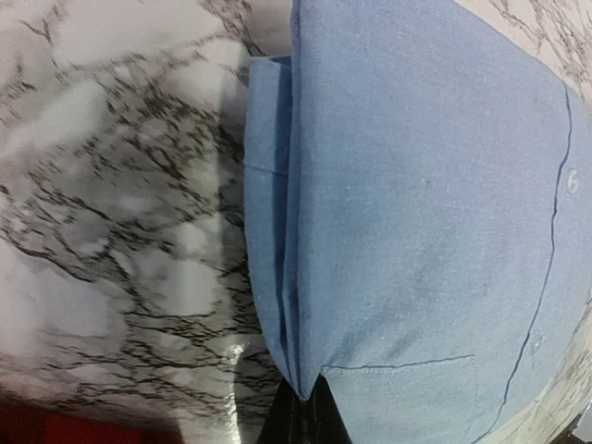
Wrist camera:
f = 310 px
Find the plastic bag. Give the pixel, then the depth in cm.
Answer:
No plastic bag visible.
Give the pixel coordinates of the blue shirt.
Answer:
(416, 231)
